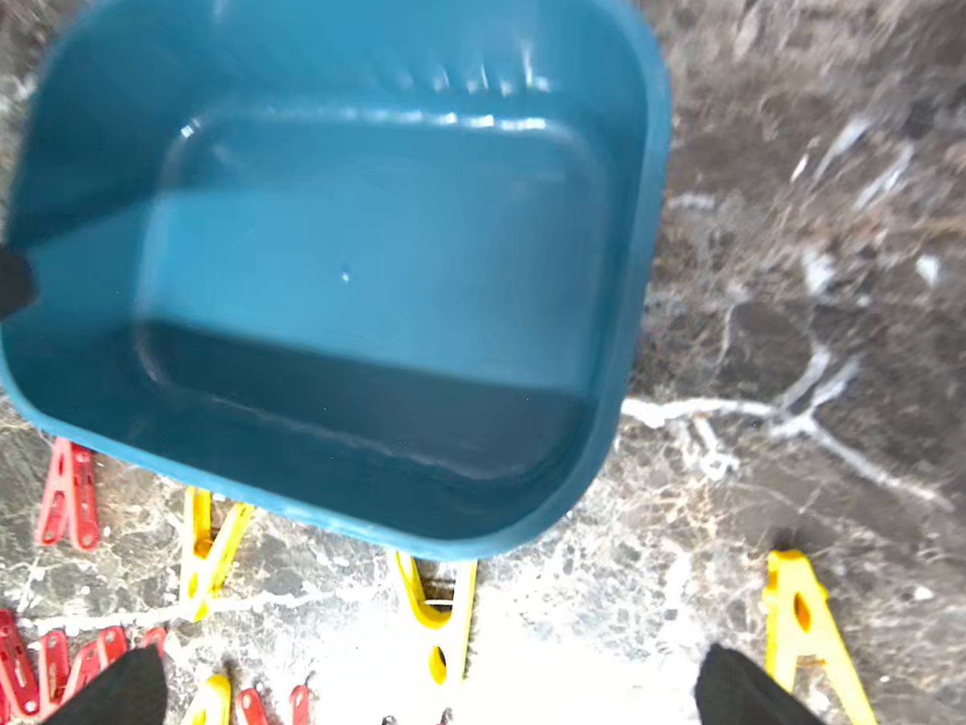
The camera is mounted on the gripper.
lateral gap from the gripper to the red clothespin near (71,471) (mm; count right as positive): -181
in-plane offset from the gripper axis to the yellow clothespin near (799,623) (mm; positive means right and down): [120, 61]
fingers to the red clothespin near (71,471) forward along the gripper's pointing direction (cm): 15.5
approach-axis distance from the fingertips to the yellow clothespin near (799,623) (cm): 6.0
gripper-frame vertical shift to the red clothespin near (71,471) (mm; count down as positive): 78
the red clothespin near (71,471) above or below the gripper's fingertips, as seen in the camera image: above
